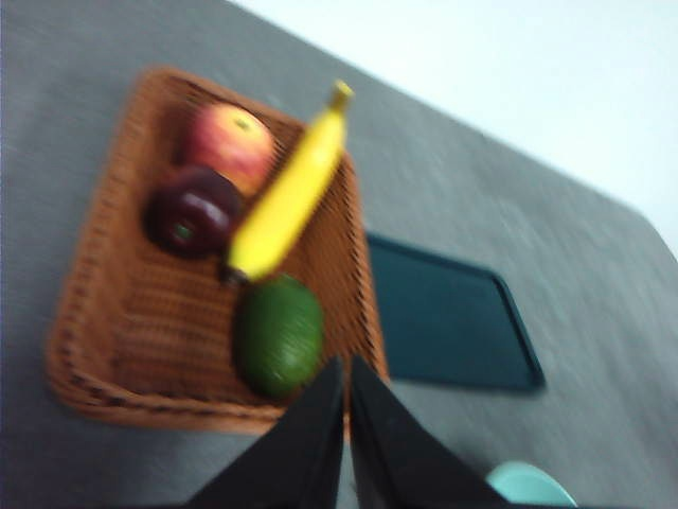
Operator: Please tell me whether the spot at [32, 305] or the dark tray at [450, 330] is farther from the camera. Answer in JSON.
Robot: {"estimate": "dark tray at [450, 330]"}
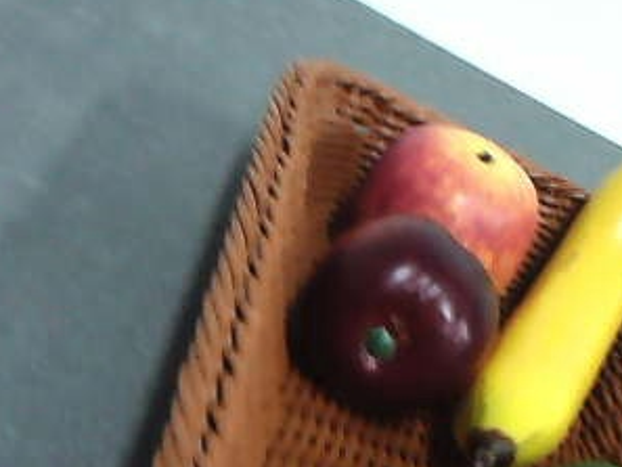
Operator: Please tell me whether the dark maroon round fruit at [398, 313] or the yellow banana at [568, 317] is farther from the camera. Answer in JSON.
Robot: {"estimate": "yellow banana"}
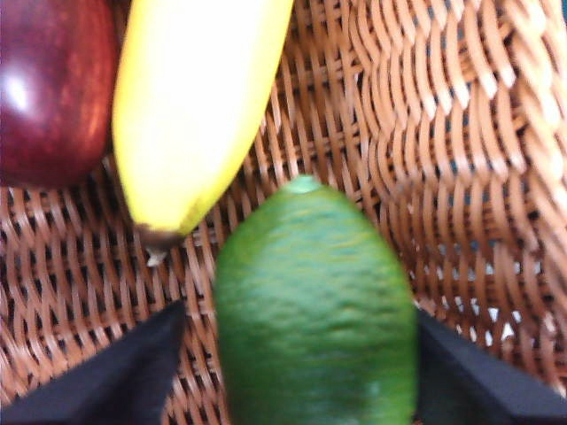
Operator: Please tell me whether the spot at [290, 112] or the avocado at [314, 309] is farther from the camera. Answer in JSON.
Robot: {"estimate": "spot at [290, 112]"}
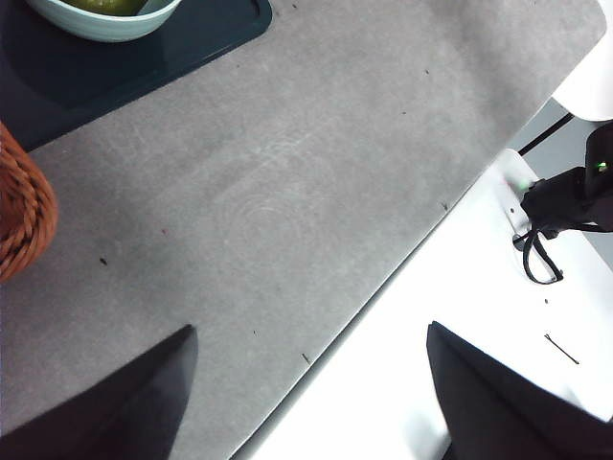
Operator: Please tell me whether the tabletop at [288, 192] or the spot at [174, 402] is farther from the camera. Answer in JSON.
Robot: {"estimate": "tabletop at [288, 192]"}
